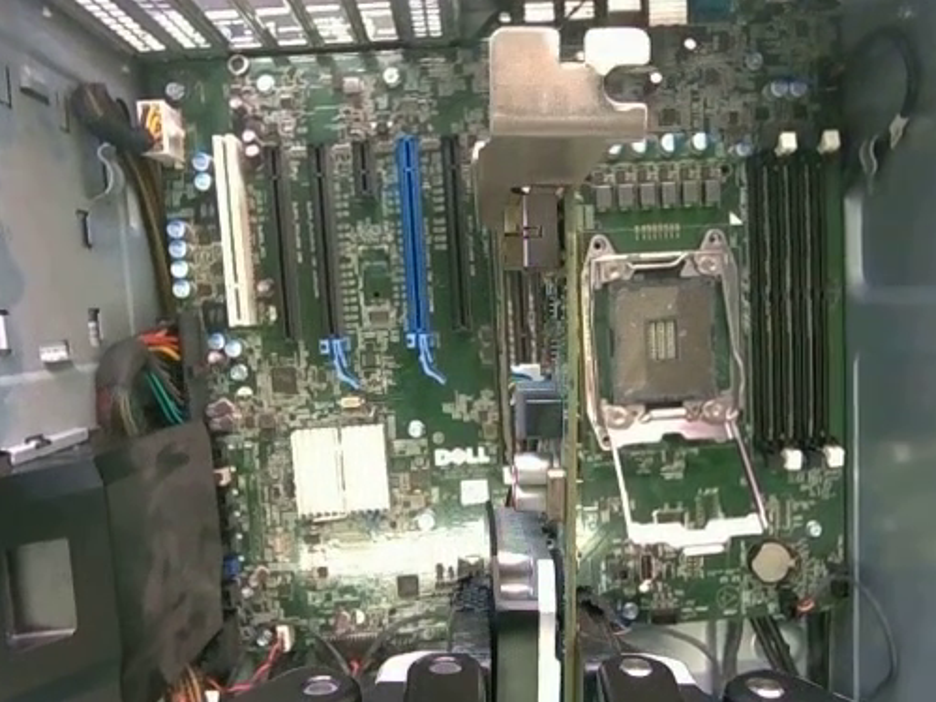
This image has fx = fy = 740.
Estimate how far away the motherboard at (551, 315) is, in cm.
35.4
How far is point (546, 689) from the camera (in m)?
0.13
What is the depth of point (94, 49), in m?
0.30
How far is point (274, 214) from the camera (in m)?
0.34
